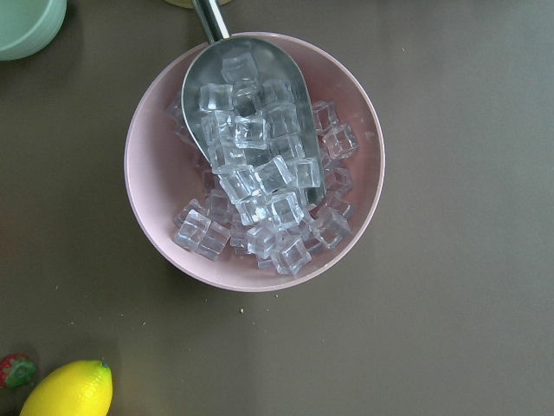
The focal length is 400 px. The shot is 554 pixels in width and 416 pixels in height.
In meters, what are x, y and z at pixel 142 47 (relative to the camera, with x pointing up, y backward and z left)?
(0.165, -0.413, 0.140)

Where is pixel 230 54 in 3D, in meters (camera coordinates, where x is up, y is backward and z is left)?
(0.115, -0.303, 0.035)

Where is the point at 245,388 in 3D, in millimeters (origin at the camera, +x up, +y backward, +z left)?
(-178, -389, 31)

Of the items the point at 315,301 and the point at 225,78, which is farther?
the point at 315,301

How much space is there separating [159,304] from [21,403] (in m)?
0.17

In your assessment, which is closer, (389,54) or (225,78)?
(225,78)

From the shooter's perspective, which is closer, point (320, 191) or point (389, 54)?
point (320, 191)

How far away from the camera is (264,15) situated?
40.9 cm

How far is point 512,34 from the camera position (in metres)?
0.40

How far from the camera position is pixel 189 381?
15.45 inches

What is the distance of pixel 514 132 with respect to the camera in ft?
1.28

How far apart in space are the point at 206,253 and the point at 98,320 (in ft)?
0.51

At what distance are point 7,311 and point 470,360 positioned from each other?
0.46 metres

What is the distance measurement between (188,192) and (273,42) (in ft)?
0.51

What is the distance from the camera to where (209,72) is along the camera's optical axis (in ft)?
1.01

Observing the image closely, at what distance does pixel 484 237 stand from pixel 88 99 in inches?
16.56

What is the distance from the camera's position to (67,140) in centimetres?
41.2

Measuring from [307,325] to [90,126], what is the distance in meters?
0.30

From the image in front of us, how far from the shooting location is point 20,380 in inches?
15.02

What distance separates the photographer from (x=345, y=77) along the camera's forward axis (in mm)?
307

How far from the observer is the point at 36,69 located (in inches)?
16.43
